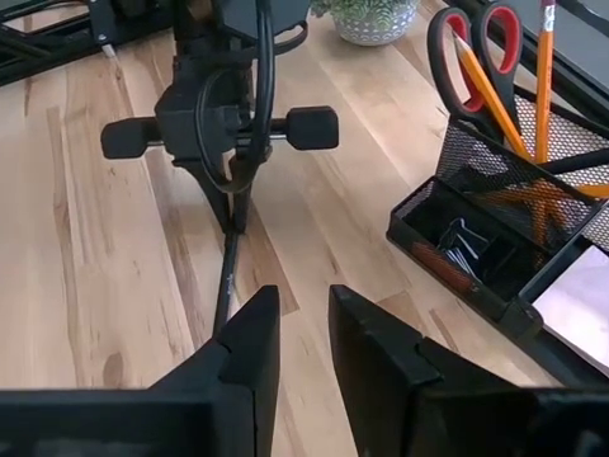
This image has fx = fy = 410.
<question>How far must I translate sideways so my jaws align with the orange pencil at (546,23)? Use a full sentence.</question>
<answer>Compared with the fingertips, the orange pencil at (546,23) sits off to the side by 15.3 centimeters right.</answer>
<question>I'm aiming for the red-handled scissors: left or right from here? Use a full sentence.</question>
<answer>Relative to the end effector, the red-handled scissors falls on the right.</answer>
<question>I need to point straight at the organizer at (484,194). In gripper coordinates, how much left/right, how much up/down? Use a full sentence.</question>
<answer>The in-plane displacement from the gripper axis to the organizer at (484,194) amounts to 14.4 centimeters right and 2.6 centimeters down.</answer>
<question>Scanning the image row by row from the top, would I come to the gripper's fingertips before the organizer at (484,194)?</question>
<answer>No.</answer>
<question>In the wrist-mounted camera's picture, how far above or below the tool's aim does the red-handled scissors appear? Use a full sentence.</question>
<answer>In gripper coordinates, the vertical delta from the gripper's pointing axis to the red-handled scissors is 3.5 centimeters up.</answer>
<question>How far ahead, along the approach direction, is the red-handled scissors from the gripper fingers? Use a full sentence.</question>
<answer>In the gripper's forward direction, the gap from the tips to the red-handled scissors measures 18.3 centimeters.</answer>
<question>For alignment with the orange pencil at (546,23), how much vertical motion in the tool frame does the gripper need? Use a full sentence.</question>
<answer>The gripper's vertical error to the orange pencil at (546,23), expressed in its own frame, is 8.5 centimeters up.</answer>
